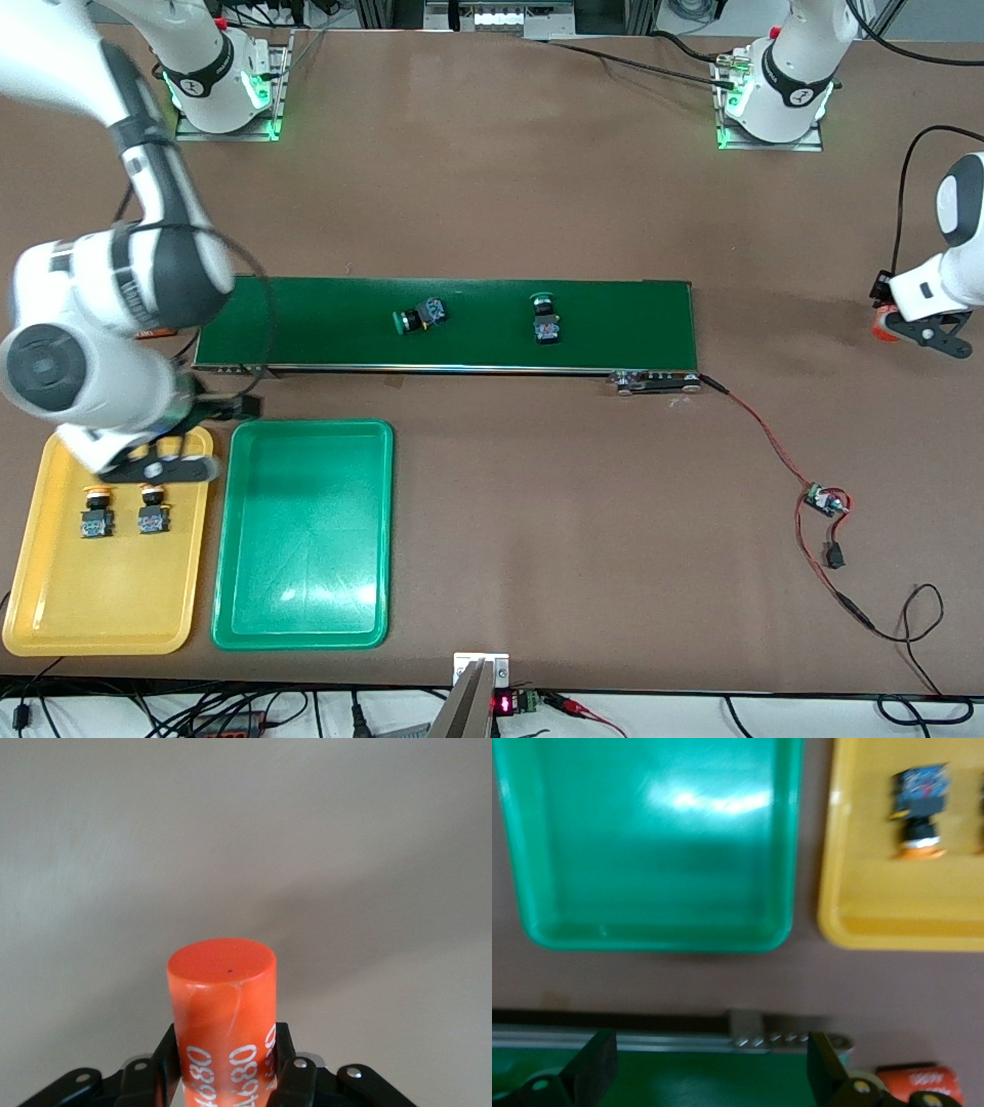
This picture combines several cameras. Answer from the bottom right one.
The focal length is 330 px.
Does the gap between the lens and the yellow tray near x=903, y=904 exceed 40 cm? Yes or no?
no

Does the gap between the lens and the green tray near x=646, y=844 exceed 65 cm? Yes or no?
no

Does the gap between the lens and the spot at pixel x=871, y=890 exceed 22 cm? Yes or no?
yes

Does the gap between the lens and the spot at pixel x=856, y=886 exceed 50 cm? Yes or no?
no

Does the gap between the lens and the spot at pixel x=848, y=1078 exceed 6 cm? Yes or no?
yes

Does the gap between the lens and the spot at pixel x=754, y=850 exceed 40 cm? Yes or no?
no

